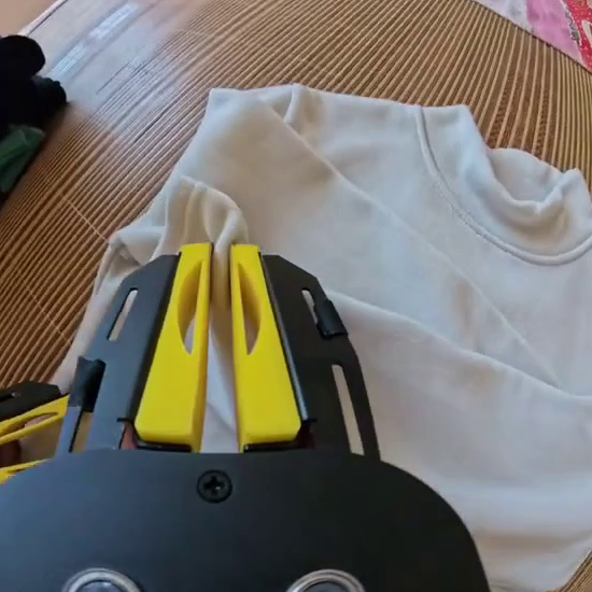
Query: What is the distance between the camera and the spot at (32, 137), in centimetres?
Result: 25.5 centimetres
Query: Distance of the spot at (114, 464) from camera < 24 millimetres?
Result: no
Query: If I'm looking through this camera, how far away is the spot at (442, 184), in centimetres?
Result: 23.1 centimetres
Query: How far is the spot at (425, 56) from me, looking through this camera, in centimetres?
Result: 27.8 centimetres
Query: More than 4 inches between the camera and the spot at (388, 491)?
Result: no
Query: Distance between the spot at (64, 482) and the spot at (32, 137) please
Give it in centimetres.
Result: 44.3 centimetres
